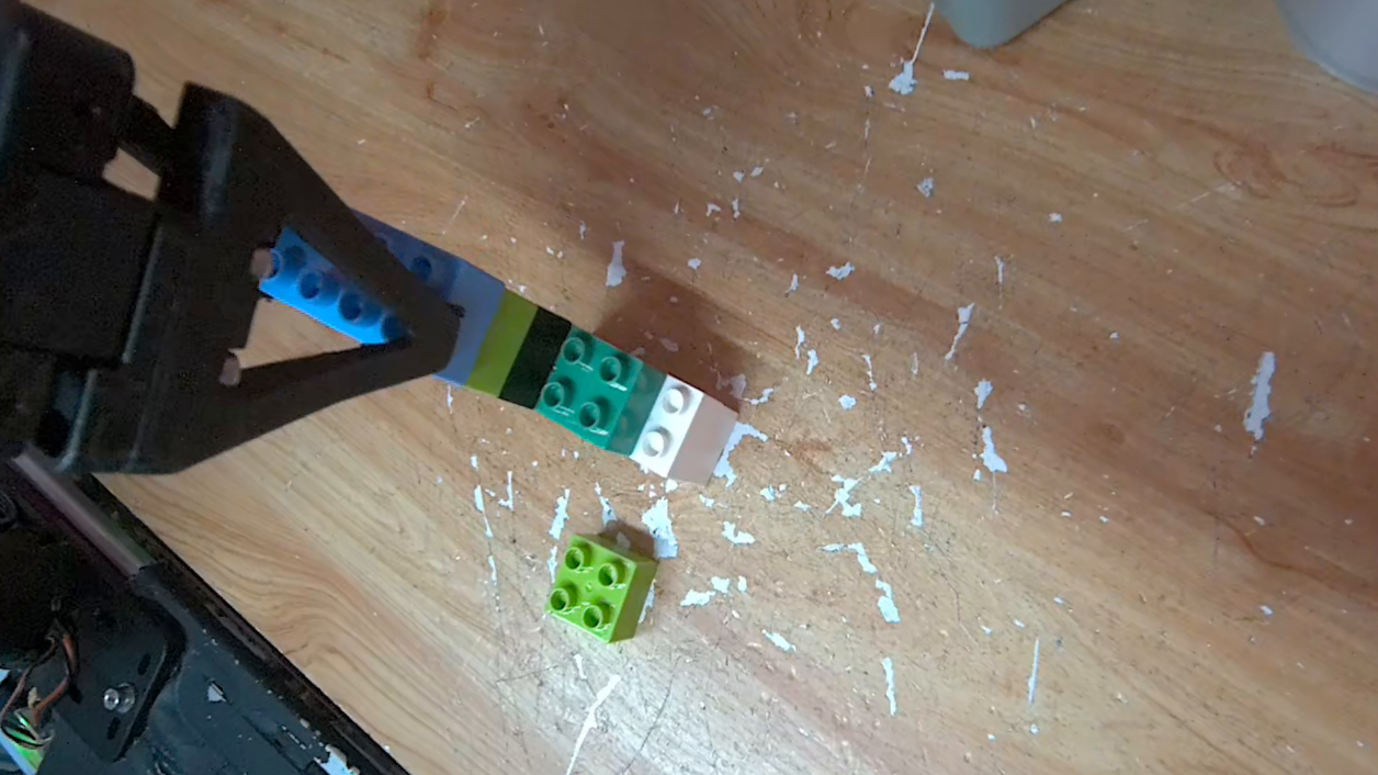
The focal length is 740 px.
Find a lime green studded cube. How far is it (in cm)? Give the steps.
Position in the image: (601, 585)
Edges: (557, 570), (642, 607)
Size in the image = sqrt((642 - 557)^2 + (607 - 570)^2) = 93 px
True size ≈ 3.7 cm
Depth = focal length * true size / size in the image = 740 * 3.7 / 93 = 29.4 cm
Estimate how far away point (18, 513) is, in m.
0.41
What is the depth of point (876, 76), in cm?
30.3
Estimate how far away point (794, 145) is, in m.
0.31
